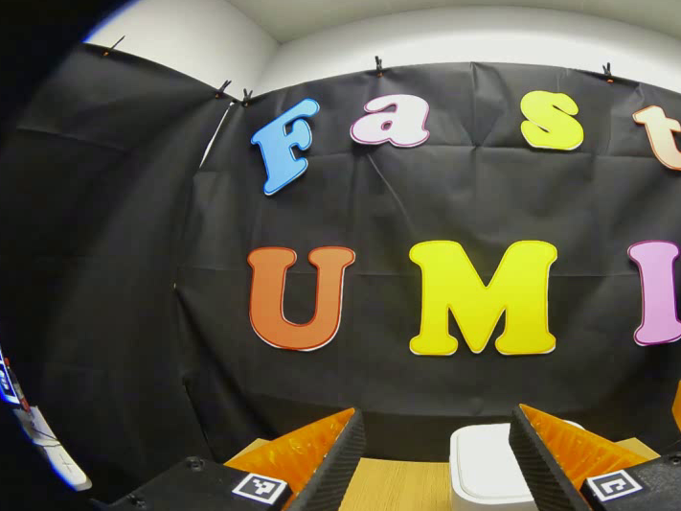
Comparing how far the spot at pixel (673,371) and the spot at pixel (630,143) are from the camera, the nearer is the spot at pixel (673,371).
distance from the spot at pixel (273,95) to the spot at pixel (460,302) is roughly 1129 millimeters
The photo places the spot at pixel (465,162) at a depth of 802 millimeters.
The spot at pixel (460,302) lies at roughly 733 millimeters from the camera.
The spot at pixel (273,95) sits 1087 millimeters from the camera.
